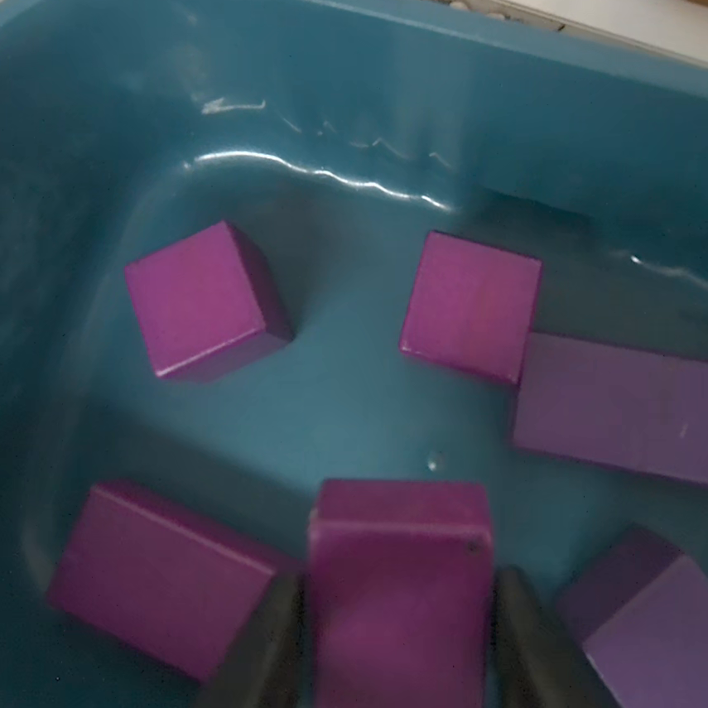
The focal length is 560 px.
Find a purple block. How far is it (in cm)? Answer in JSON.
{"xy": [402, 539], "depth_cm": 8.2}
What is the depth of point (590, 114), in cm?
11.8
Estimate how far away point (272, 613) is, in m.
0.08
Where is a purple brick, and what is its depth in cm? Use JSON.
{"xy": [158, 577], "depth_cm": 13.7}
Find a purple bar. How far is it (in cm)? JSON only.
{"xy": [683, 667], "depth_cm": 11.8}
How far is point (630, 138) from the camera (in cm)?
12.1
